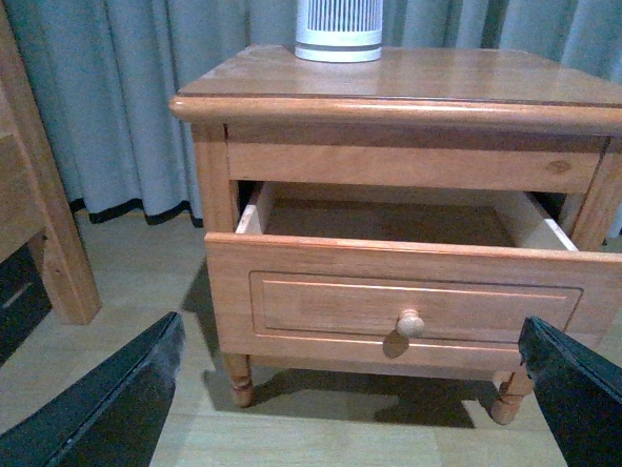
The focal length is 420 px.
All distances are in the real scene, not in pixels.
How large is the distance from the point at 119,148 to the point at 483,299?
3.405ft

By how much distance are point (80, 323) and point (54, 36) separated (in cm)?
61.2

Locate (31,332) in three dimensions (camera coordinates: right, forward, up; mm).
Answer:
(-551, 817, -196)

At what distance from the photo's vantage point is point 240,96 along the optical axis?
1.345 feet

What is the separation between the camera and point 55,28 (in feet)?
2.938

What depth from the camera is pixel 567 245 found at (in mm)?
423

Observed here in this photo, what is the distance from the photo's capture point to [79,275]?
31.47 inches

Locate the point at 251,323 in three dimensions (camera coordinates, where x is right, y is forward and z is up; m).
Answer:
(-0.060, 0.420, -0.090)

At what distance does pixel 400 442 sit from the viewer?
0.620m

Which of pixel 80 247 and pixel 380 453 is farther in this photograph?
pixel 80 247

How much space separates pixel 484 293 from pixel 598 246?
0.618 feet

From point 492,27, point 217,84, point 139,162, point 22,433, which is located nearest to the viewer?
point 22,433

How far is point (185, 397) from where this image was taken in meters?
0.691

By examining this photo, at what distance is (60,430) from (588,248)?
0.532 meters

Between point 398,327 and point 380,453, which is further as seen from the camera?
point 380,453

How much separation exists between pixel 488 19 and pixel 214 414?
96.1 cm

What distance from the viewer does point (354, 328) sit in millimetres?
412

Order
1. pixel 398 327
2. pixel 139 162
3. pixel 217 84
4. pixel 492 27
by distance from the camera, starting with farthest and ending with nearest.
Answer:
pixel 139 162
pixel 492 27
pixel 217 84
pixel 398 327

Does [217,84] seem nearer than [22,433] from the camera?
No

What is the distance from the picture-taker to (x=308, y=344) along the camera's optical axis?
429mm

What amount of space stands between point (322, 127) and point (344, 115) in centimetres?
2.8

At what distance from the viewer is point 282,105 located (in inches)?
15.86

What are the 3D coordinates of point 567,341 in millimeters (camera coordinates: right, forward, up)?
(55, 88, -23)
